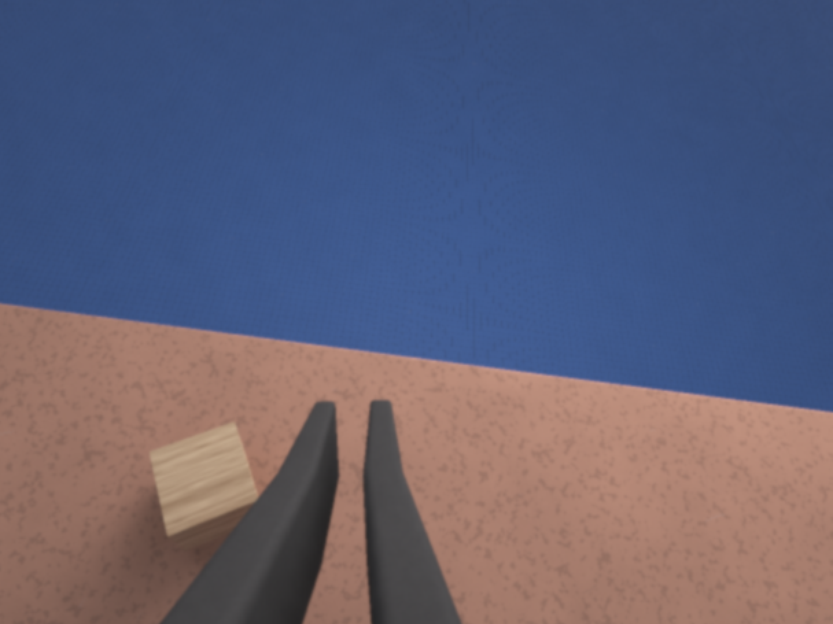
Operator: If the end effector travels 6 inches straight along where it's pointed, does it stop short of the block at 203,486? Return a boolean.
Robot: False
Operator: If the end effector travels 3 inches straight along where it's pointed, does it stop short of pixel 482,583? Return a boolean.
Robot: True
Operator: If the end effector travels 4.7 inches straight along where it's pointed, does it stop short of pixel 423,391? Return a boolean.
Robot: True
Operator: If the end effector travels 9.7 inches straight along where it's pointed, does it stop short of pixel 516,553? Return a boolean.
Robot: False
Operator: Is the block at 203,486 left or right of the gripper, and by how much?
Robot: I'd say 7.9 centimetres left.
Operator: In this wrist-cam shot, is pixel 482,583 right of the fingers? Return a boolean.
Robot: True
